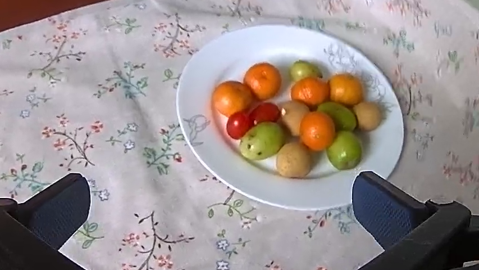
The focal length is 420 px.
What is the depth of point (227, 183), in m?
0.30
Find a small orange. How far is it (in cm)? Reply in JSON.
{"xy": [263, 79], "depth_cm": 36.1}
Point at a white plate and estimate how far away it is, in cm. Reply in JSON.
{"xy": [226, 59], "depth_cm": 40.1}
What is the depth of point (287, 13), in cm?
47.2
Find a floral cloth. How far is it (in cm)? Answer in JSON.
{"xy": [29, 104], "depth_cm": 35.5}
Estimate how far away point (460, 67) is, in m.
0.40
